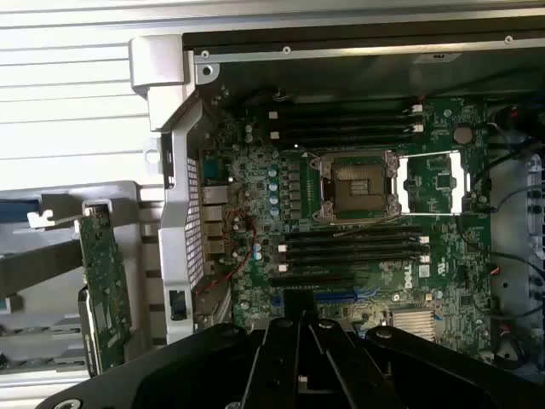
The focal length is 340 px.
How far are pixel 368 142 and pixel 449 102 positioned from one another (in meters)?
0.10

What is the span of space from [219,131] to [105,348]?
240 millimetres

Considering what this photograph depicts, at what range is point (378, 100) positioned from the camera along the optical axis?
1.141ft

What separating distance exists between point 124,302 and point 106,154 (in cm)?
16.5

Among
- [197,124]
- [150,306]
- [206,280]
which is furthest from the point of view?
[150,306]

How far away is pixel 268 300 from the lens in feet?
1.19

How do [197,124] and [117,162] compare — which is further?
[117,162]

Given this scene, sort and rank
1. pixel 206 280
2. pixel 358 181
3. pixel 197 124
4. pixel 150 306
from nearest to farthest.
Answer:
pixel 197 124, pixel 206 280, pixel 358 181, pixel 150 306

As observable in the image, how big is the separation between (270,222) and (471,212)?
0.707 ft

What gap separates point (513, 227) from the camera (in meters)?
0.37

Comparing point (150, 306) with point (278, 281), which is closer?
point (278, 281)

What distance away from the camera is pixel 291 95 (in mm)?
334

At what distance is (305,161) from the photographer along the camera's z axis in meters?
0.35

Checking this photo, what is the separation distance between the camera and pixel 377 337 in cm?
10.3

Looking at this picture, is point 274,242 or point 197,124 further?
point 274,242

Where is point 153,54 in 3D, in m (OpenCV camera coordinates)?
(-0.072, -0.093, 0.202)

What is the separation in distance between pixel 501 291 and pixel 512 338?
5.0cm

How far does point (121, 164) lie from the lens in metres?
0.38

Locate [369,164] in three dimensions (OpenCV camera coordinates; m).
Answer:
(0.103, -0.047, 0.354)

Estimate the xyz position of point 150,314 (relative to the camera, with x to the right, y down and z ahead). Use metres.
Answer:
(-0.139, 0.122, 0.382)

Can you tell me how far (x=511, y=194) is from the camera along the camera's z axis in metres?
0.37

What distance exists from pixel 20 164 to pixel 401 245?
43.4 centimetres

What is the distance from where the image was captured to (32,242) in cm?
37.2
